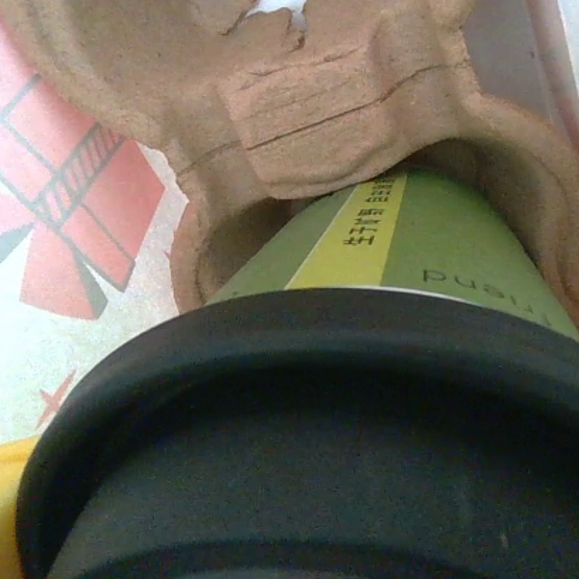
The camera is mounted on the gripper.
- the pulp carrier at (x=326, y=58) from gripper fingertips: 93 millimetres
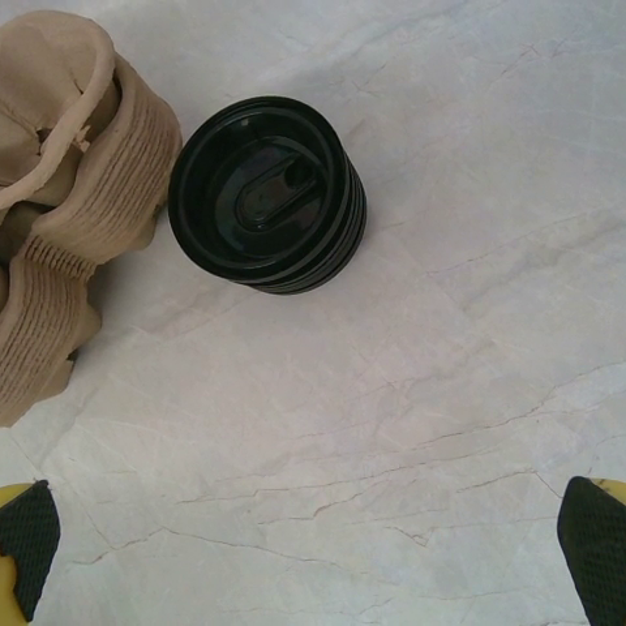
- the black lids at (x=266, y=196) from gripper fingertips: 187 millimetres
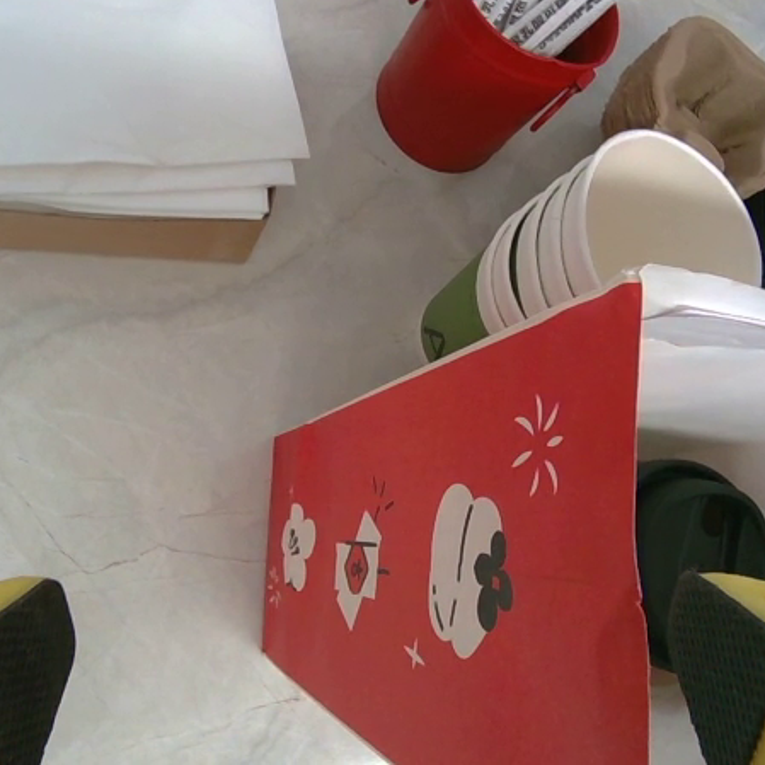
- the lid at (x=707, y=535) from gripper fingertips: 238 millimetres
